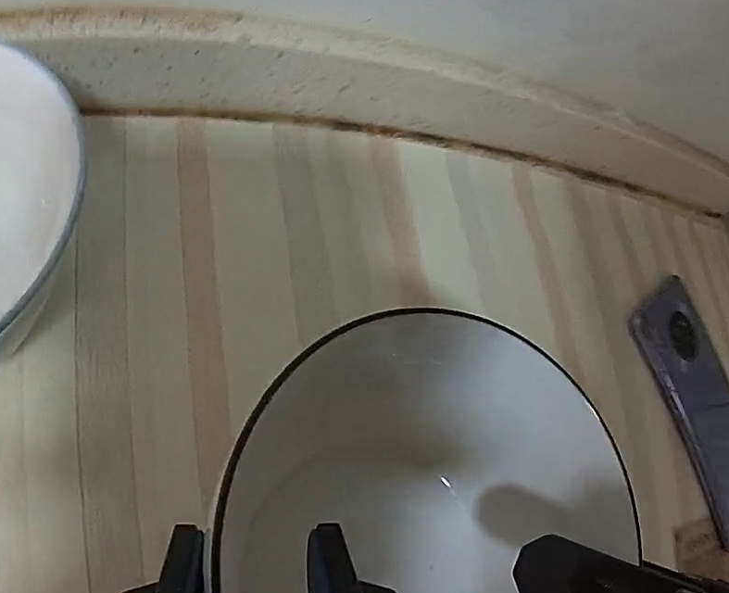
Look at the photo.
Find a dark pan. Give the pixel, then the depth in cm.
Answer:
I'd need a view that shows the dark pan, and this one doesn't.
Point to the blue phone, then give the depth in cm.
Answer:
(698, 410), 30.1 centimetres
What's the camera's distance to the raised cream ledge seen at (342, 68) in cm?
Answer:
That's 24.0 centimetres.
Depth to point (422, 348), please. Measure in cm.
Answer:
14.7 centimetres.
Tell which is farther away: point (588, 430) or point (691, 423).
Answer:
It's point (691, 423).
